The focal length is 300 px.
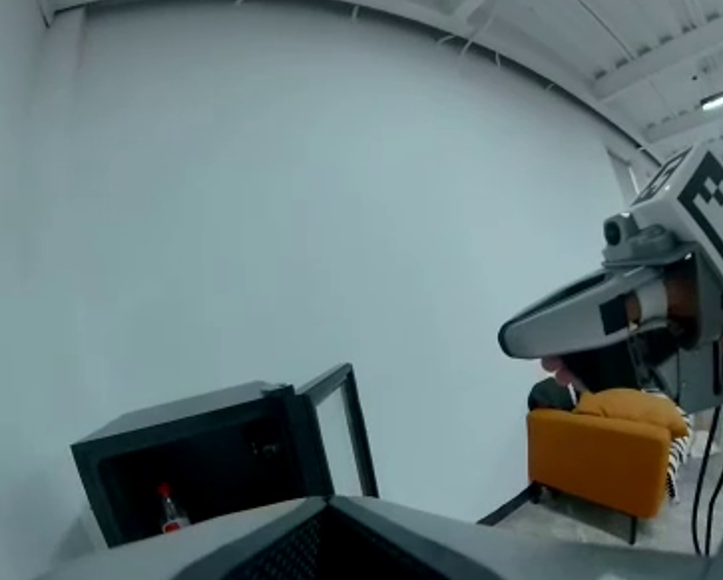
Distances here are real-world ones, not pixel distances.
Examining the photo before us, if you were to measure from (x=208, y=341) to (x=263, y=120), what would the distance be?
0.677 meters

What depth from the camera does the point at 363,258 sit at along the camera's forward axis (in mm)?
917

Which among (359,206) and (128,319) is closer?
(128,319)

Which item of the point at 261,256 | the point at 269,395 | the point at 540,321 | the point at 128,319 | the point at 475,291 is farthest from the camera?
the point at 475,291

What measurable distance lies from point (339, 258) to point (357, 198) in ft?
0.681

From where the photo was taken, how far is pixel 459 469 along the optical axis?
0.975m

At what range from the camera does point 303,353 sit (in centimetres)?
78.6

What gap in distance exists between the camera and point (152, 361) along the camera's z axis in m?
0.605

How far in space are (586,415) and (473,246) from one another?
0.791 m

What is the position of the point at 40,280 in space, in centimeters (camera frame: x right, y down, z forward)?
(-75.9, -7.0, 49.4)

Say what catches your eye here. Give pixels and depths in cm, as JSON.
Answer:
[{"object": "cabinet", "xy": [194, 457], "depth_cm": 42.4}]

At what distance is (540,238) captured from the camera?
4.445 ft

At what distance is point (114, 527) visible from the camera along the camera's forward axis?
0.810 ft

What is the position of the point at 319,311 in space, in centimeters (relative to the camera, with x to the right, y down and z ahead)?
(-11.5, 5.9, 82.7)

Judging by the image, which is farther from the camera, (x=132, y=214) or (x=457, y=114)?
(x=457, y=114)

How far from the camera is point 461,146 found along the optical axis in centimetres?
120.6

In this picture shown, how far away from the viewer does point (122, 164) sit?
65.2 cm

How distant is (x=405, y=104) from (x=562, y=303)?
118.9 centimetres
